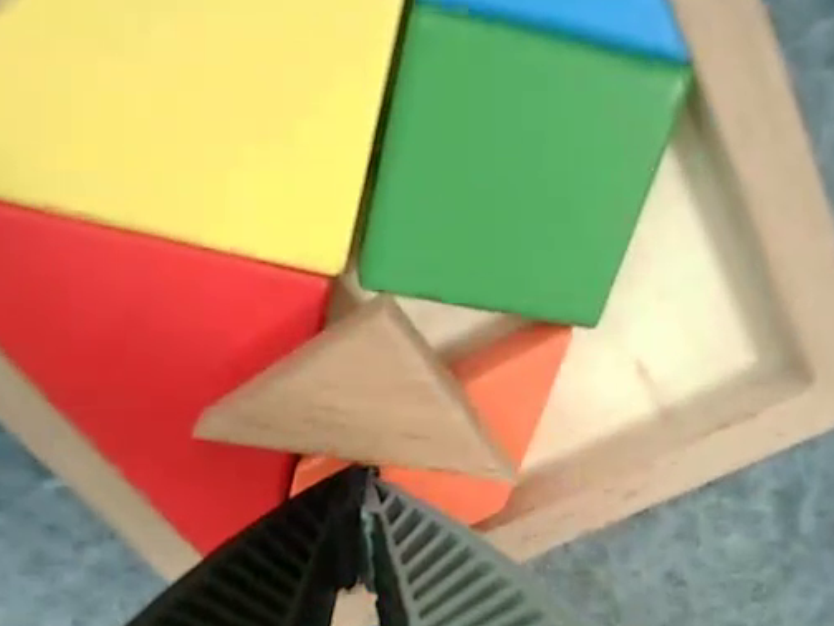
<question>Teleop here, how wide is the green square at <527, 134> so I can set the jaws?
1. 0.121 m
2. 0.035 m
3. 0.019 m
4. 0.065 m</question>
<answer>2.</answer>
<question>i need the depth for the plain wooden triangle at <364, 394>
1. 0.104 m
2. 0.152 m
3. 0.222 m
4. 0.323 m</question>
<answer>1.</answer>
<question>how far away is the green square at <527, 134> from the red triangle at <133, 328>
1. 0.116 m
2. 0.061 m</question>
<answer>2.</answer>
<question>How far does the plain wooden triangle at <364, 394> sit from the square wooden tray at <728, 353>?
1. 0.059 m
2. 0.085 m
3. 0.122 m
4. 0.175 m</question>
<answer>1.</answer>
